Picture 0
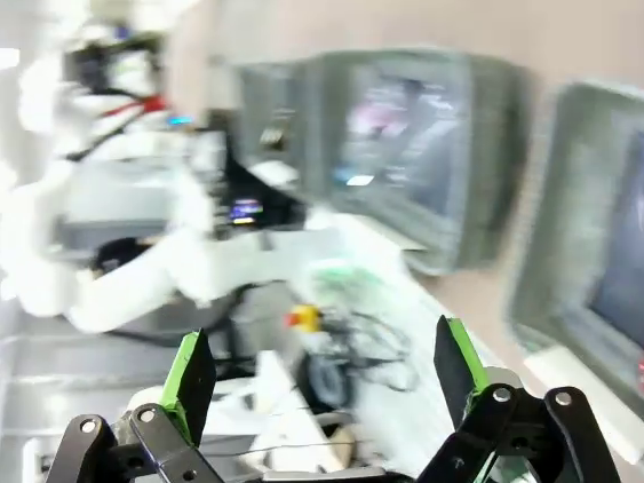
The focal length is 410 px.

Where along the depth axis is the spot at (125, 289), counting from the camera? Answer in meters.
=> 0.843 meters
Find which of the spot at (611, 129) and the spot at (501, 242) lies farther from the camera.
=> the spot at (501, 242)
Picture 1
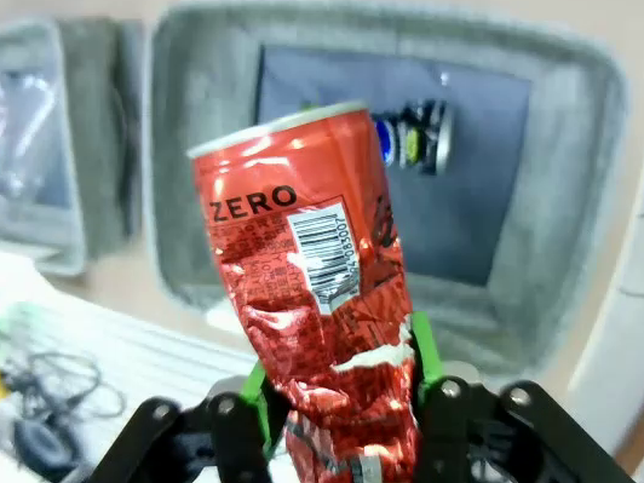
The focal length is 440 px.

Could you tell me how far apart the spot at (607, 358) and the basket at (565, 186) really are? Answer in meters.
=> 1.246 meters
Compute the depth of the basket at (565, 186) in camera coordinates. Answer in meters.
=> 0.254 meters
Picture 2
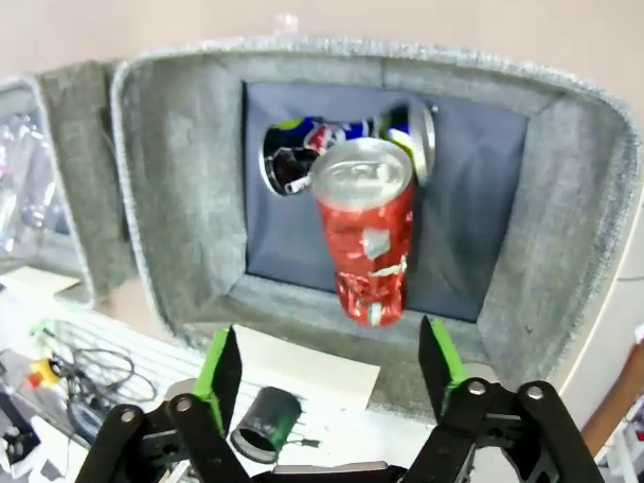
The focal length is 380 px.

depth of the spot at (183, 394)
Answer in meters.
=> 0.097 meters
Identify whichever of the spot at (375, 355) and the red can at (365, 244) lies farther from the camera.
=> the spot at (375, 355)
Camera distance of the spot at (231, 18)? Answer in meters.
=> 0.264 meters
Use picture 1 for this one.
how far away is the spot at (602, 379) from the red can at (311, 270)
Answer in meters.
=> 1.485 meters
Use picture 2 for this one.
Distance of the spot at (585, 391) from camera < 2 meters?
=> yes
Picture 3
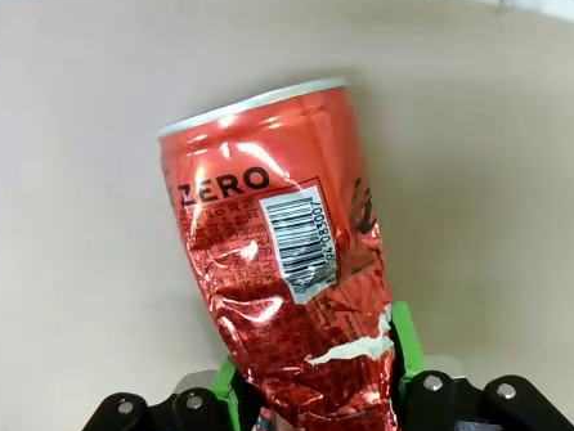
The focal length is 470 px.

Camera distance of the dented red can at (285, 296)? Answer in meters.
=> 0.108 meters
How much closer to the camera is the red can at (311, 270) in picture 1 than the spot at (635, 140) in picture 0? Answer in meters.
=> 0.161 meters
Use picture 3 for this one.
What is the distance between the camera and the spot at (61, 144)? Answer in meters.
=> 0.152 meters
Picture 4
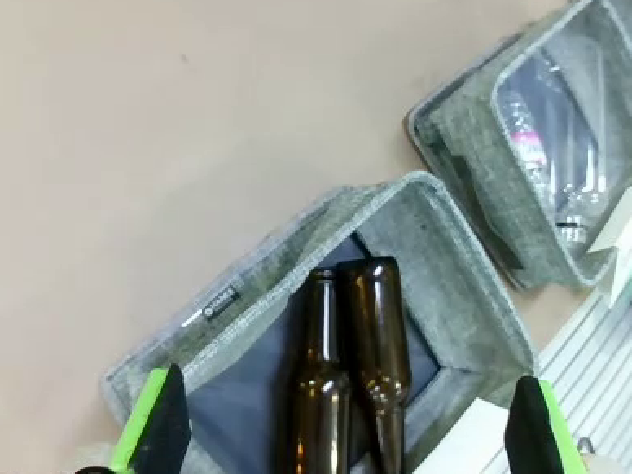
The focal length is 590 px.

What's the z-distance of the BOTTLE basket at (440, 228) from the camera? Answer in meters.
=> 0.467 meters
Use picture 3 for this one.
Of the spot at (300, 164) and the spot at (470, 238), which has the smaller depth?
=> the spot at (300, 164)
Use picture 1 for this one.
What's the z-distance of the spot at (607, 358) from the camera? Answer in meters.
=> 1.160 meters
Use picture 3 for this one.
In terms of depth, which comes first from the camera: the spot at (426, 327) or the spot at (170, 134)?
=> the spot at (170, 134)
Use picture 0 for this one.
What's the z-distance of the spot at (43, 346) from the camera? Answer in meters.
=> 2.765 meters
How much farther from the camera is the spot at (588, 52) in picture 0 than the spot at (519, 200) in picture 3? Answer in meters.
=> 0.159 meters
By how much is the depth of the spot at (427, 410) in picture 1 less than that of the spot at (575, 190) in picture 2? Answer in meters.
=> 0.098 meters
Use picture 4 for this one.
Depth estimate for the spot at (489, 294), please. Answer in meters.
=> 0.476 meters
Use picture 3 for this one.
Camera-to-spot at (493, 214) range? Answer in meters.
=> 0.143 meters
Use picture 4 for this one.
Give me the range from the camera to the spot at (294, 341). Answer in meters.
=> 0.480 meters
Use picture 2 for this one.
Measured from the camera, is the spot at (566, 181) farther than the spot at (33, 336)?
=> no
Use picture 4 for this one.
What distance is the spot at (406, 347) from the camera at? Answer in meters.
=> 0.479 meters
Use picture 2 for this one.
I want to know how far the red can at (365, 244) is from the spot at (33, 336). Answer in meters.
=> 0.830 meters
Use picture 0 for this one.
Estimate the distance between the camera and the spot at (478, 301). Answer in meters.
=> 0.457 meters
